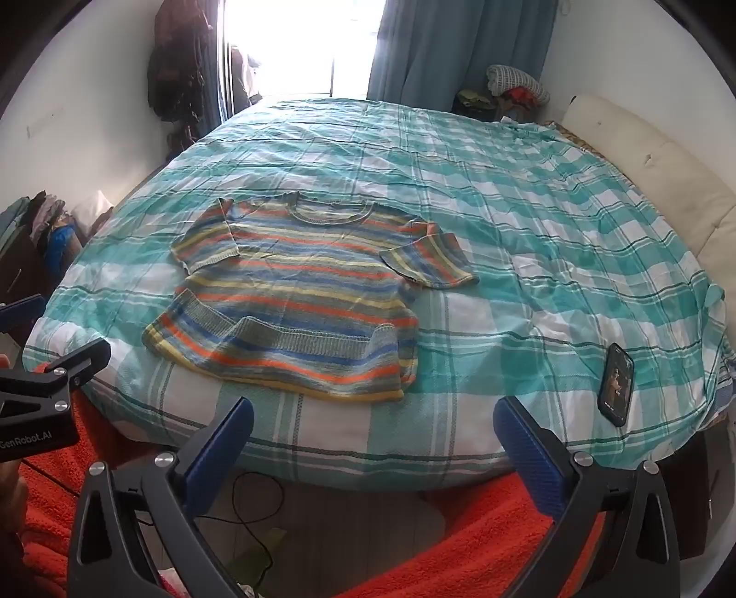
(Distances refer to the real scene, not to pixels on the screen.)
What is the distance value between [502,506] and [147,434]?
16.97 inches

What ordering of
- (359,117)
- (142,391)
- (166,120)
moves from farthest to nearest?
(166,120) > (359,117) > (142,391)

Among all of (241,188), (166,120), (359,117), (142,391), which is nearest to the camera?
(142,391)

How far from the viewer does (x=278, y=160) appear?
668 millimetres

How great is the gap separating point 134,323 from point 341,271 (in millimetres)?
331

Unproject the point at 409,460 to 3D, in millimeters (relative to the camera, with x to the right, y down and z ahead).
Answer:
(41, 153, 272)

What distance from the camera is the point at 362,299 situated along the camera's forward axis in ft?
1.244

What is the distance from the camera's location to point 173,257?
41.0 centimetres

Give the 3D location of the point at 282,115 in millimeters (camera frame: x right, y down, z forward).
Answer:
(-402, -908, 1002)

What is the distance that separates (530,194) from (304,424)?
0.867 meters

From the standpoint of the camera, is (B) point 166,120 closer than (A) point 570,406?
No

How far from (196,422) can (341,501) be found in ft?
1.760

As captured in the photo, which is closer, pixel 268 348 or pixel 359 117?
pixel 268 348

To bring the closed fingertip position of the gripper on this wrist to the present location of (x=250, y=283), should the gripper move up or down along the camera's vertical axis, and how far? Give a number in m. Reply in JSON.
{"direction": "up", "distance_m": 0.083}

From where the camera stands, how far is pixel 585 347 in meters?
0.371

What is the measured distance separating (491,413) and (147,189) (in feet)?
3.157

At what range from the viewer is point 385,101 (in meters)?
1.827

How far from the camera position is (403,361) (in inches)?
13.06

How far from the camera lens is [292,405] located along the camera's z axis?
0.287 meters

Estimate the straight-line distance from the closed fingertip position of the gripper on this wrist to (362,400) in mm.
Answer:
175

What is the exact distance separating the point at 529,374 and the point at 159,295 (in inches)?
21.87

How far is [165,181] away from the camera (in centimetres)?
58.9

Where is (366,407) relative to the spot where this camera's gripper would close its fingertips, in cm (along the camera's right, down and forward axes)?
(-0.6, 6.2, 16.5)

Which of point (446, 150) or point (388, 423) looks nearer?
point (388, 423)

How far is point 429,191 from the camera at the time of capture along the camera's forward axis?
24.97 inches

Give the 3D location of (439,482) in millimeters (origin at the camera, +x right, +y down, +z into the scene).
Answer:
(79, 191, 279)

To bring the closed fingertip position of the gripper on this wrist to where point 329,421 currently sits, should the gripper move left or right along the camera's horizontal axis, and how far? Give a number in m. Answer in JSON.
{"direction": "left", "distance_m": 0.046}
